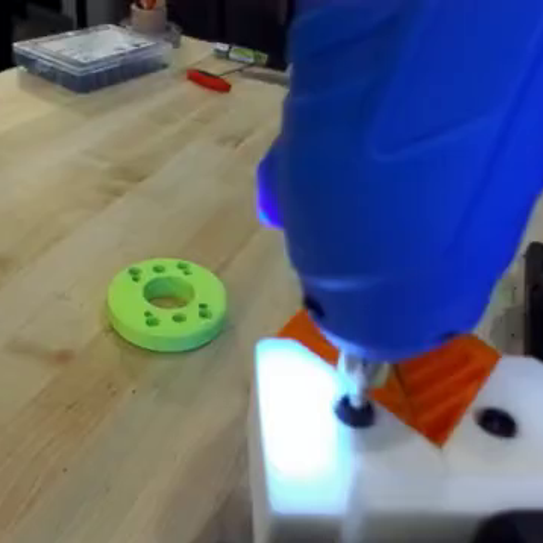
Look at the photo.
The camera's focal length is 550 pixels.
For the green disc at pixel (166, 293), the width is 8 centimeters.
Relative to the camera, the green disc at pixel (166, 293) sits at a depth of 43 centimeters.
